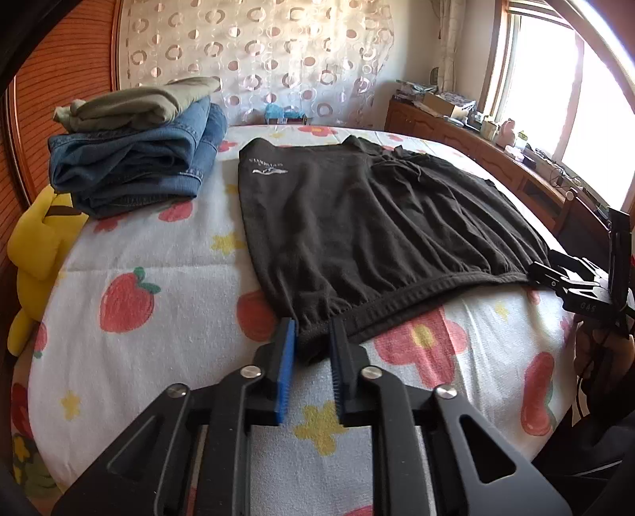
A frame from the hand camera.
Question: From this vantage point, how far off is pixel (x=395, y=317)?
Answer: The distance from the camera to pixel (x=395, y=317) is 5.3 inches.

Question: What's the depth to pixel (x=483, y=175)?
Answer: In this image, the depth of pixel (x=483, y=175) is roughly 15.0 inches.

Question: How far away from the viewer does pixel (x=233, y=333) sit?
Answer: Pixel (x=233, y=333) is at a depth of 4.7 inches.

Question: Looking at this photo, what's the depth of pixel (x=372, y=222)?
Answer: From the lens, pixel (x=372, y=222) is about 7.2 inches away.

